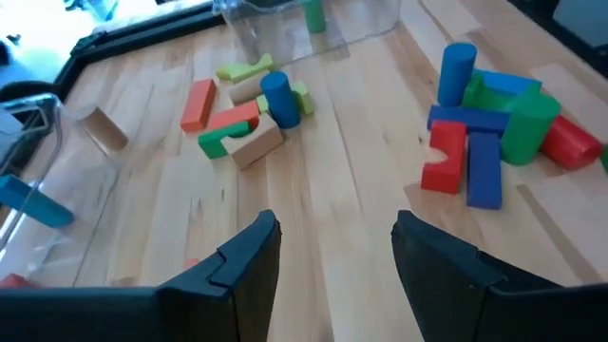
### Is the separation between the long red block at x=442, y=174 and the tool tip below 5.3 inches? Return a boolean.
false

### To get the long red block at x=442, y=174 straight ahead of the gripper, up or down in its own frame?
down

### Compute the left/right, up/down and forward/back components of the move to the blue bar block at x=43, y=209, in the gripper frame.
left 11.6 inches; down 3.6 inches; forward 7.8 inches

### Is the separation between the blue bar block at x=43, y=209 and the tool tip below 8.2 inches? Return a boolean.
false

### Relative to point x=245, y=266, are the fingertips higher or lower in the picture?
higher

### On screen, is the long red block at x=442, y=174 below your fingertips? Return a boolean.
false

